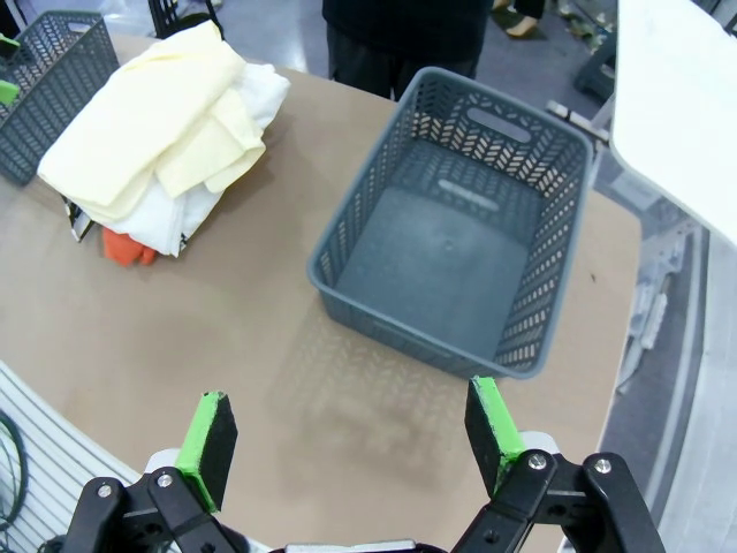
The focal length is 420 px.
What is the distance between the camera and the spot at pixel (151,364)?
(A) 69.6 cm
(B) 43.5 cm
(B)
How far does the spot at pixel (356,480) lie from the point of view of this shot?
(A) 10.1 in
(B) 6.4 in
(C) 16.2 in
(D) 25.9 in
(C)
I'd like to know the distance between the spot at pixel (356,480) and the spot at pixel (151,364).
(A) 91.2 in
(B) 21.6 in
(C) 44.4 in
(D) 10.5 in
(D)
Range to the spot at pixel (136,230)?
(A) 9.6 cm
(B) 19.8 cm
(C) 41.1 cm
(C)
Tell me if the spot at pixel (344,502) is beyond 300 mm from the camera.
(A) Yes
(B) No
(A)
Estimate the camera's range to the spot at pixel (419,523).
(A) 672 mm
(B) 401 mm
(B)
